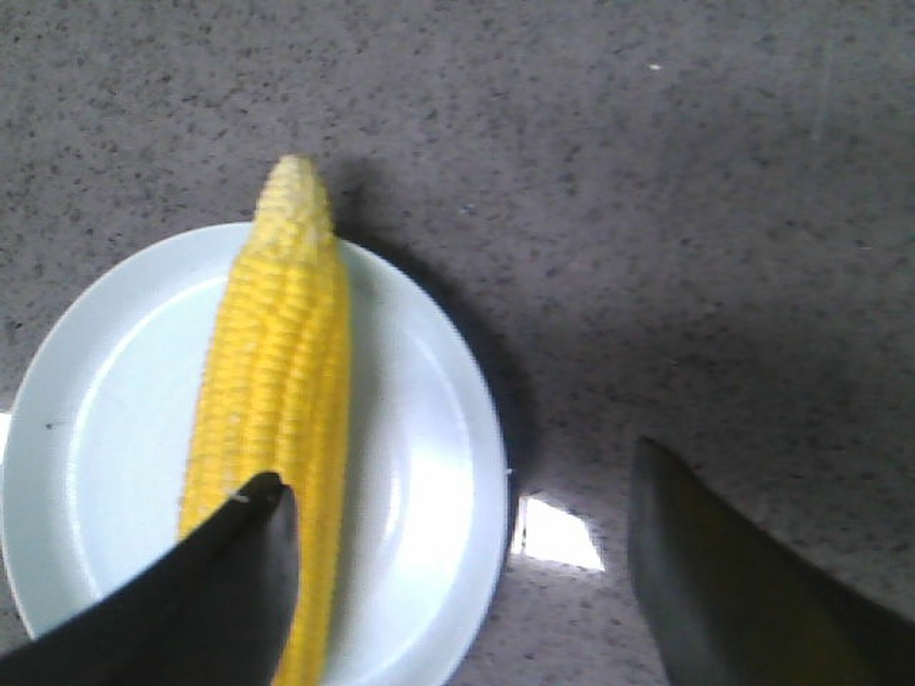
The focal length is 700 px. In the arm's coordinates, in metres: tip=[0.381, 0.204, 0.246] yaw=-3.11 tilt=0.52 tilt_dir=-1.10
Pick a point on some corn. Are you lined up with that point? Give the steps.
Corn: at (275, 393)
Where the gripper would land: (556, 457)
Gap right in the image ≈ -0.073 m
Gap up in the image ≈ 0.023 m
Image right, in the arm's axes = (cos(yaw), sin(yaw)) = (cos(-3.11), sin(-3.11)) = (-1.000, -0.032)
Image up, in the arm's axes = (-sin(yaw), cos(yaw)) = (0.032, -1.000)
Move = gap right * image right + gap up * image up = -0.073 * (-1.000, -0.032) + 0.023 * (0.032, -1.000) = (0.074, -0.021) m
New position = tip + move = (0.381, 0.204) + (0.074, -0.021) = (0.455, 0.183) m
Length of the move = sqrt(0.074^2 + (-0.021)^2) = 0.077 m
Lined up (within 0.02 m)? 0.077 >= 0.02, so no
